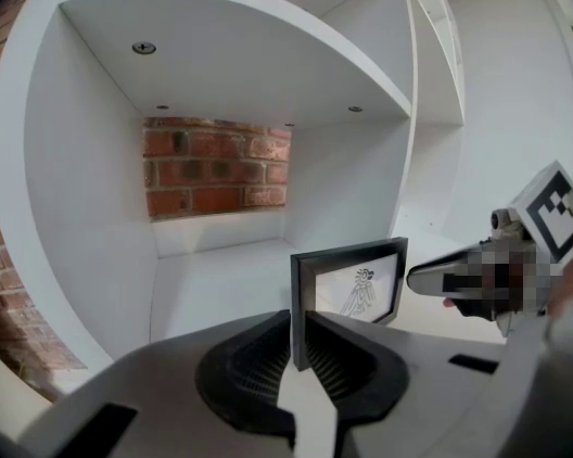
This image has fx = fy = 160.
[request] Measure the white shelf @ <211, 284> to the spot at <400, 106>, straight line. (in cm)
[reply] around 30.2 centimetres
[request] Between the white shelf @ <211, 284> and the spot at <172, 299>, which is further from where the shot was taken?
[reply] the white shelf @ <211, 284>
[request] How far back from the lens is the spot at <414, 194>, in cm?
[reply] around 66.9 centimetres
[request] i need the depth for the spot at <186, 313>
(in cm)
[reply] around 16.2 centimetres
[request] Farther one, the spot at <400, 106> or the spot at <173, 207>?
[reply] the spot at <173, 207>
